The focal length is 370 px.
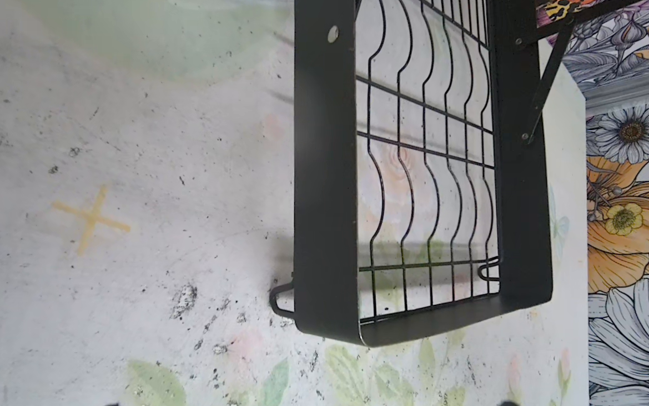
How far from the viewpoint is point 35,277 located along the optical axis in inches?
6.09

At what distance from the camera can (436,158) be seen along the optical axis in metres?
0.34

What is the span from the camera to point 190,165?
205 millimetres

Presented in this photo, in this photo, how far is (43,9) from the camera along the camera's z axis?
0.17m

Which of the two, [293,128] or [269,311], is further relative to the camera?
[293,128]

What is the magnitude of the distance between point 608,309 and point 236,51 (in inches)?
32.09

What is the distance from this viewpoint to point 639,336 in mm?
678

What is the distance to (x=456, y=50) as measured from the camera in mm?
374

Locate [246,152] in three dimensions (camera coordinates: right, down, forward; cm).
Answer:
(-4.9, -2.9, 23.0)

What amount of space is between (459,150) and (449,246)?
0.285ft

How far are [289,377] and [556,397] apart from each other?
49.4 cm

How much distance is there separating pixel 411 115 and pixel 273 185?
0.466ft

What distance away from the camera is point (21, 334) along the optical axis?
15.0 cm

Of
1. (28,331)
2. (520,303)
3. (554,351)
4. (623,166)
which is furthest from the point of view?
(623,166)

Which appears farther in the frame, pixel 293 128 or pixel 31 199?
pixel 293 128

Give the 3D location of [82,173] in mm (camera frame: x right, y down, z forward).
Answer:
(-112, -12, 170)

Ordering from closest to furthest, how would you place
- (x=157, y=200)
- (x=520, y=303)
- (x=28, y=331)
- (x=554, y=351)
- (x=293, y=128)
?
(x=28, y=331), (x=157, y=200), (x=293, y=128), (x=520, y=303), (x=554, y=351)

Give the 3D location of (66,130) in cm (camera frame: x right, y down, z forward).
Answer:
(-11.8, -3.1, 16.8)

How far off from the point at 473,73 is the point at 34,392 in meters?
0.41

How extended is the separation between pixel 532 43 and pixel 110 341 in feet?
1.44

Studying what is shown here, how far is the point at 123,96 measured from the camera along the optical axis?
18.5 centimetres

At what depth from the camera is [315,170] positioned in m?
0.20

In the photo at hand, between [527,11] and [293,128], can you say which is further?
[527,11]
